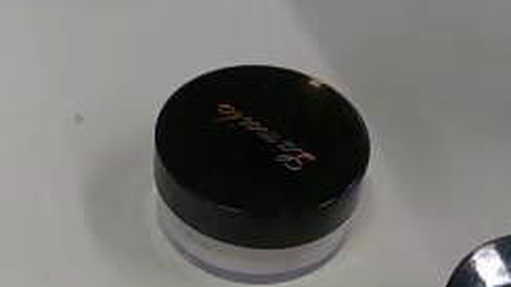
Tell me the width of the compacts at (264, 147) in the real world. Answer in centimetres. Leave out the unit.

5.0

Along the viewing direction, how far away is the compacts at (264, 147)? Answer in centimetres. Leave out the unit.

19.7

